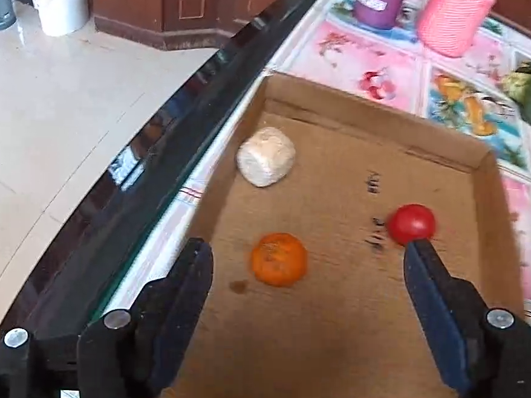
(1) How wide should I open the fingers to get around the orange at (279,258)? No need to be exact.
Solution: about 3 cm
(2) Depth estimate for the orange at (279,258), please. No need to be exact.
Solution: about 20 cm
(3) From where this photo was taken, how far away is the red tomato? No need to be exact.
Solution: about 24 cm
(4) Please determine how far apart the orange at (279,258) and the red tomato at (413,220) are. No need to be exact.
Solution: about 10 cm
